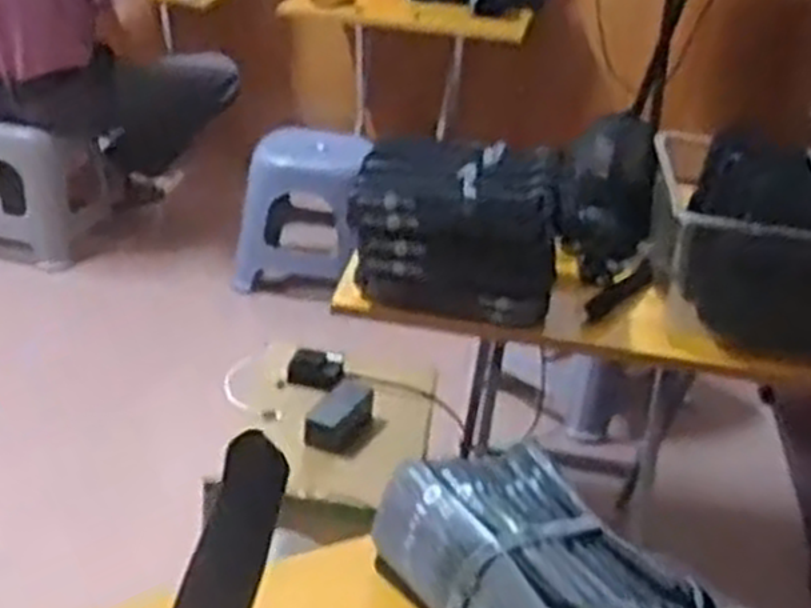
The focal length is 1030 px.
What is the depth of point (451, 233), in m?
1.022
